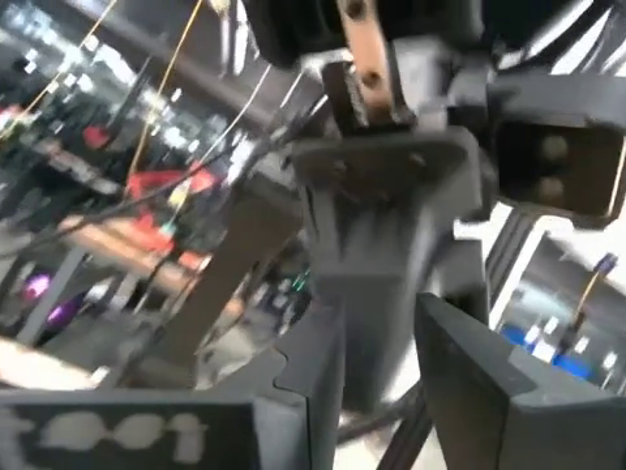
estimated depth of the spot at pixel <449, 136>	12.0 centimetres.
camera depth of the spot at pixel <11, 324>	224.4 centimetres.
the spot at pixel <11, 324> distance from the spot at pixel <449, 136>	268.5 centimetres.
